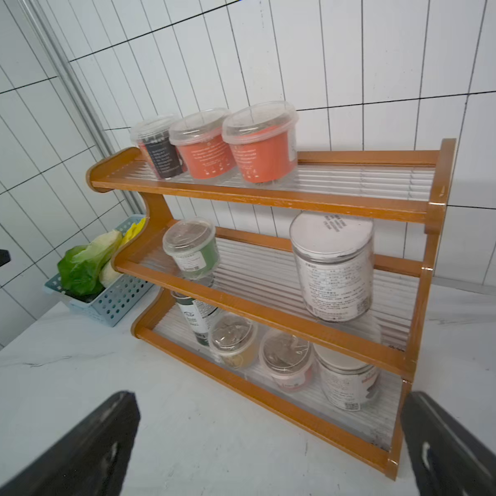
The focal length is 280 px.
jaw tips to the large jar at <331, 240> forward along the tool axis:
18.0 cm
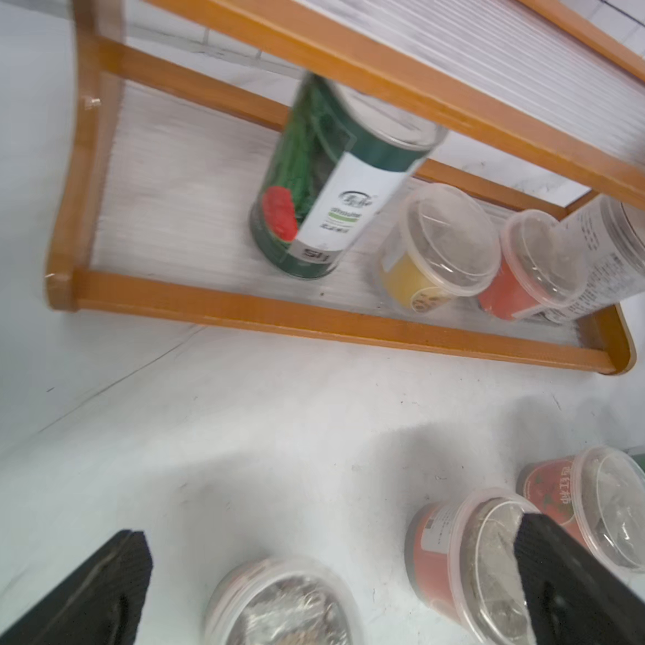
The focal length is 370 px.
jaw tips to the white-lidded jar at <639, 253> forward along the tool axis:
20.8 cm
